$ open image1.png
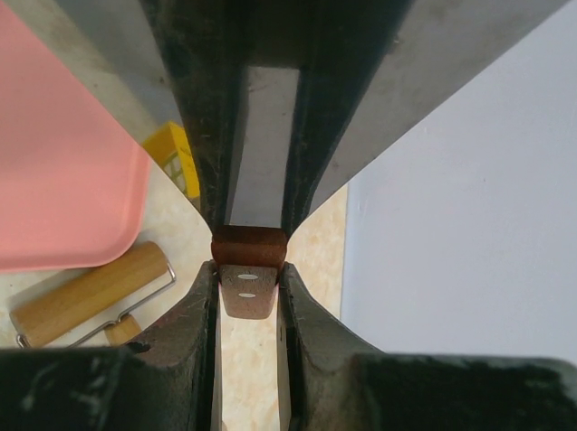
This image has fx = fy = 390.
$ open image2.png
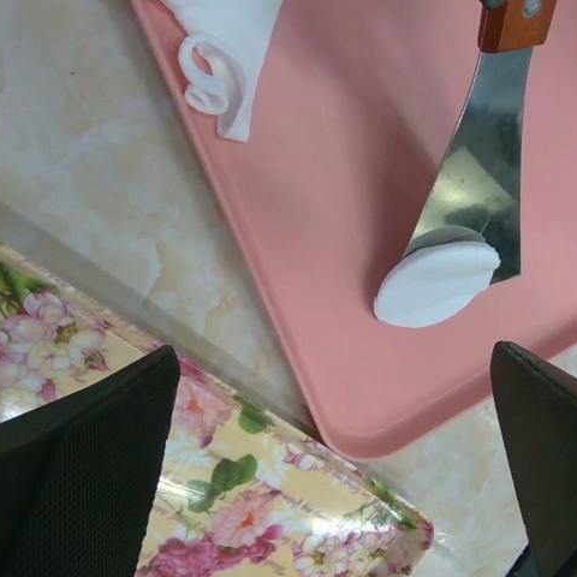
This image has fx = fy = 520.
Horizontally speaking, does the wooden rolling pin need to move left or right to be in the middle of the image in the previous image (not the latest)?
right
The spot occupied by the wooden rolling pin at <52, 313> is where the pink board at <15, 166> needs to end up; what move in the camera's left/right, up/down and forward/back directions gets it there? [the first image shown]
1.3 centimeters right / 9.3 centimeters down / 1.7 centimeters forward
